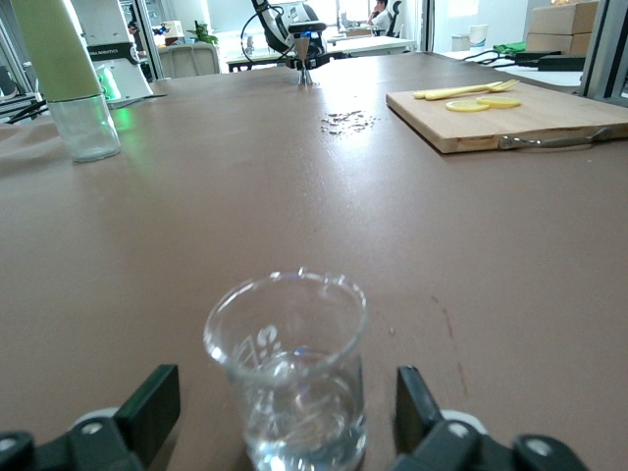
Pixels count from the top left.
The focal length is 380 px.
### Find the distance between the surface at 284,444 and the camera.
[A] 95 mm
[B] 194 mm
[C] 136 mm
[C] 136 mm

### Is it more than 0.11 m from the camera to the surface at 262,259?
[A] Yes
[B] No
[A] Yes

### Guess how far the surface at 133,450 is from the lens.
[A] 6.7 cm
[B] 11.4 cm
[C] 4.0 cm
[B] 11.4 cm

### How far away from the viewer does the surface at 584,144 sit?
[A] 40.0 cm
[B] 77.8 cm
[A] 40.0 cm

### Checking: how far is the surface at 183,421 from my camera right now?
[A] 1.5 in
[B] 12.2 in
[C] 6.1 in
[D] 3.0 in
[C] 6.1 in

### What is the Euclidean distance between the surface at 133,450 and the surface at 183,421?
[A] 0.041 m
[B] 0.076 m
[A] 0.041 m

